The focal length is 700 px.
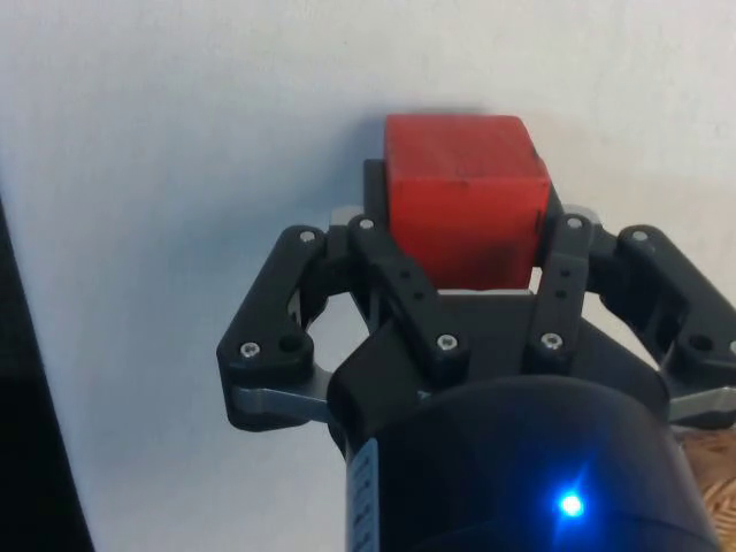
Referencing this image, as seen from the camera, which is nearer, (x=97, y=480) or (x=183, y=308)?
(x=183, y=308)

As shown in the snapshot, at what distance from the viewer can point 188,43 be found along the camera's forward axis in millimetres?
255

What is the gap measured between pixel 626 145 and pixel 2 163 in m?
0.249

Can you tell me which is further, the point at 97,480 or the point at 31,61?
the point at 97,480

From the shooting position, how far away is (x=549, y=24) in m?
0.255

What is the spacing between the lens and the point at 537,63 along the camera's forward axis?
0.263 metres

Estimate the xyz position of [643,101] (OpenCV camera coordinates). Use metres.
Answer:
(0.106, -0.072, 0.273)

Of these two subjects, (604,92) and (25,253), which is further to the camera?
(25,253)

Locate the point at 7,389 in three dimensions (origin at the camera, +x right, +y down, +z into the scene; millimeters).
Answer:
(-178, 49, 347)

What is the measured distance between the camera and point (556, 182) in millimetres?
292

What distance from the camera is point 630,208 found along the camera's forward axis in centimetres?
30.0

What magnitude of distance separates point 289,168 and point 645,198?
0.493 feet

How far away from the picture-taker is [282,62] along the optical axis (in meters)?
0.260

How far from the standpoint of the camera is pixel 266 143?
0.911 feet

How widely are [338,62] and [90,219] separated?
12.4 cm

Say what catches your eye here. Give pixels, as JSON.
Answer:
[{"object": "cube", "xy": [461, 190]}]

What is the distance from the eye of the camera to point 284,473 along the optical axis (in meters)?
0.390

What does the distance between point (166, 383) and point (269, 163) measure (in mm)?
133
